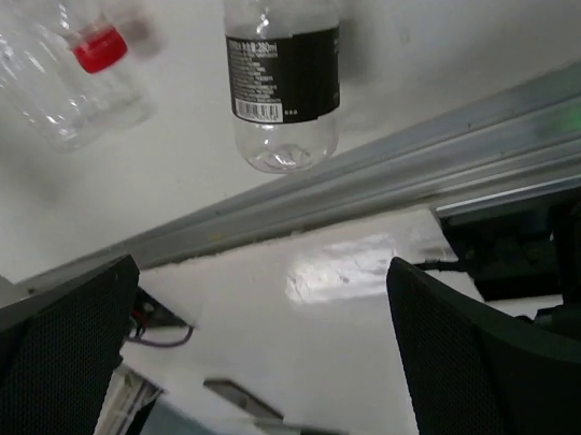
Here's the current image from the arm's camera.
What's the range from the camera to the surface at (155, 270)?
530 mm
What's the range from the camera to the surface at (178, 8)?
264 mm
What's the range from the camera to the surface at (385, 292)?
412 mm
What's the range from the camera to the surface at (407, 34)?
235 mm
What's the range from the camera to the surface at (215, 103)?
311 mm
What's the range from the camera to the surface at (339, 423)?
755 mm
